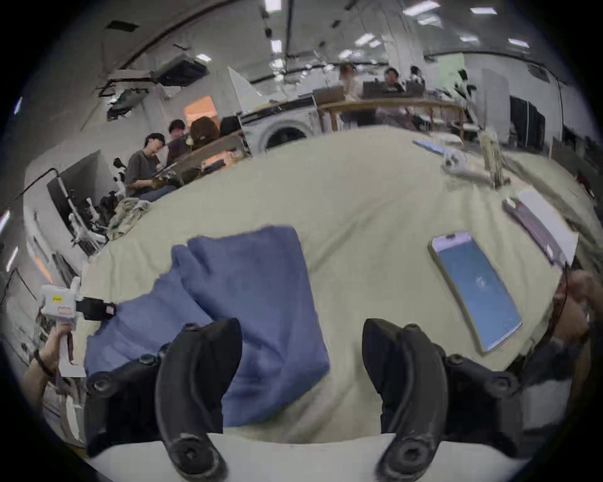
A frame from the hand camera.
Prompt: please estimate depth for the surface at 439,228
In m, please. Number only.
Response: 0.200

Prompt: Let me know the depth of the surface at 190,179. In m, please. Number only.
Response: 1.677

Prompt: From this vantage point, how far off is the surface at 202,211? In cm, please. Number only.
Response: 45.3

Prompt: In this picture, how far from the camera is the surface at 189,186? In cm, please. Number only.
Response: 84.5

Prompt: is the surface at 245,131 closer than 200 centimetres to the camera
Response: Yes

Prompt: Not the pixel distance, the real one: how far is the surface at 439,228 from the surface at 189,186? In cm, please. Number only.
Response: 108.0

